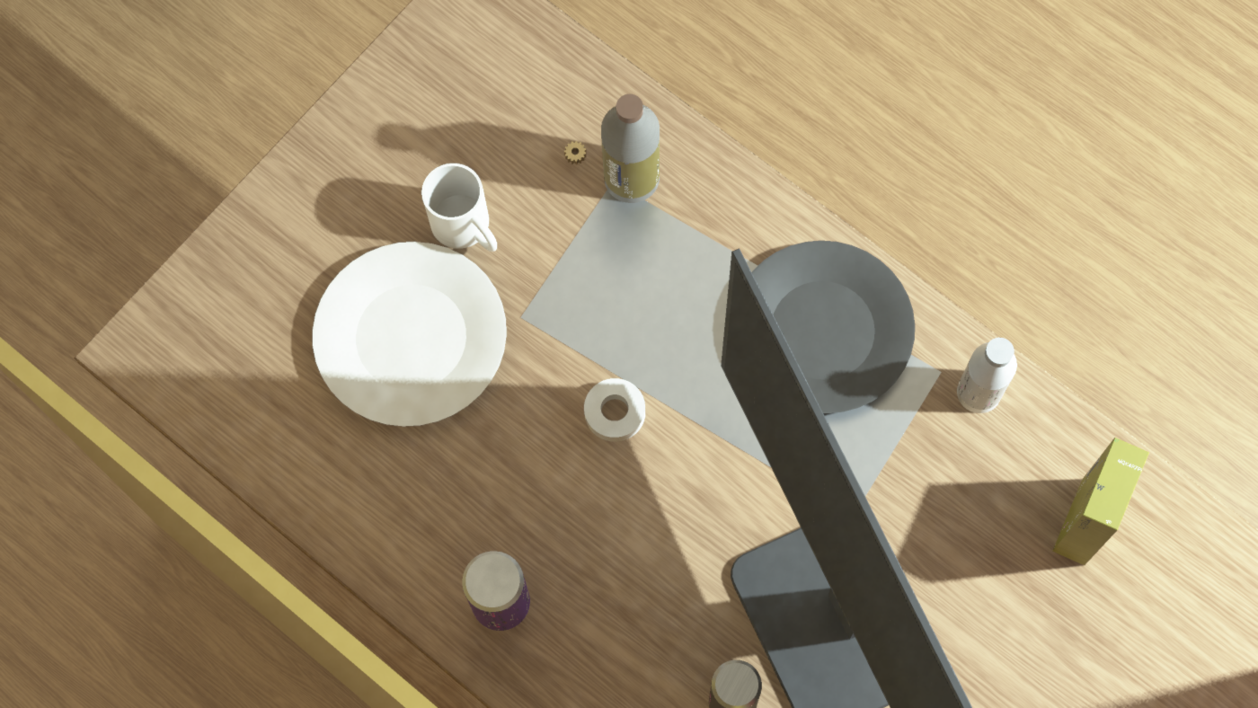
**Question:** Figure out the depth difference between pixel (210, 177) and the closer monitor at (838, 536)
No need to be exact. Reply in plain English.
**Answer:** Just about 1.2 m.

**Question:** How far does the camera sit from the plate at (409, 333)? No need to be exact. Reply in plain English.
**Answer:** Roughly 2.4 m from the viewpoint.

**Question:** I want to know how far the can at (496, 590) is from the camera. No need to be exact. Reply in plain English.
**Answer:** I'd say 2.2 m.

